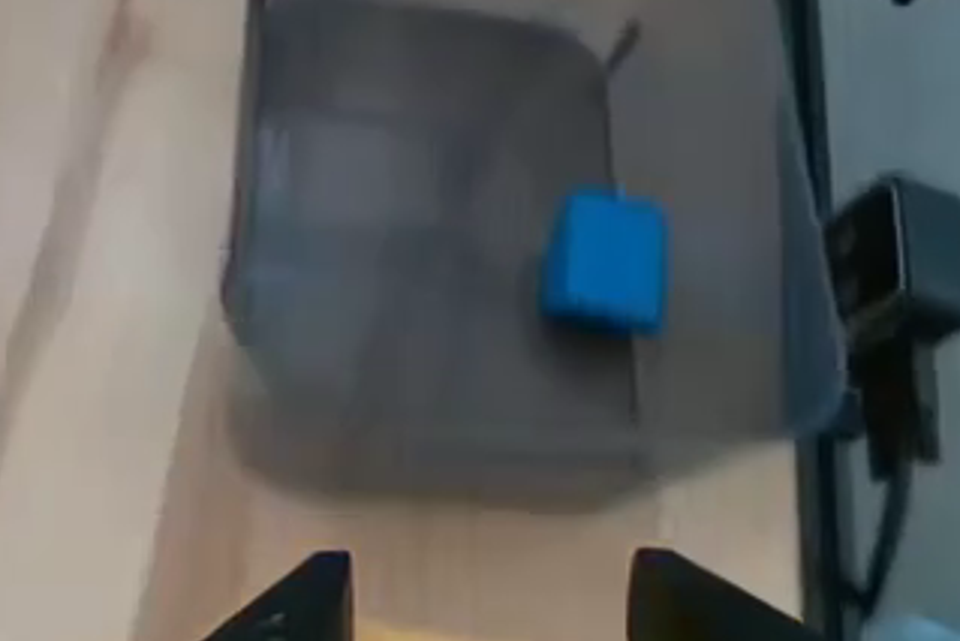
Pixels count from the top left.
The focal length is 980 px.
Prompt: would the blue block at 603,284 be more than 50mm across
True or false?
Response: false

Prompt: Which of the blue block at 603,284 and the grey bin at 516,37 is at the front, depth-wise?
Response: That would be the blue block.

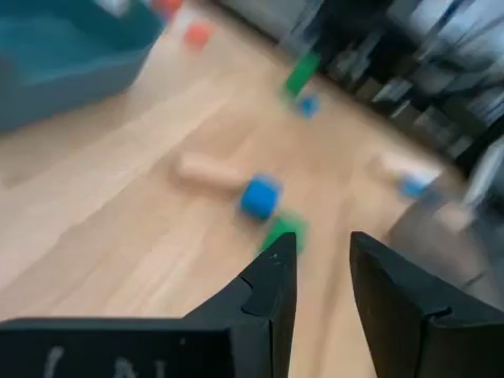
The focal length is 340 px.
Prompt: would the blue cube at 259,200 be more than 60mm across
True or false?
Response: false

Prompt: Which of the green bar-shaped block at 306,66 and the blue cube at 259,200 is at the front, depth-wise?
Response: That would be the blue cube.

